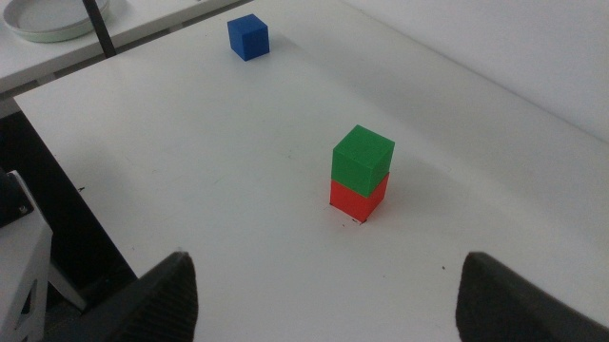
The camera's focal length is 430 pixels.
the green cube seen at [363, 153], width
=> About 6.7 cm across.
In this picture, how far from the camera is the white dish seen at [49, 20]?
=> Close to 79.8 cm.
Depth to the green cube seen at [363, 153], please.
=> Somewhere near 45.9 cm.
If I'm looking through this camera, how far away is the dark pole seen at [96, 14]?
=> Somewhere near 69.4 cm.
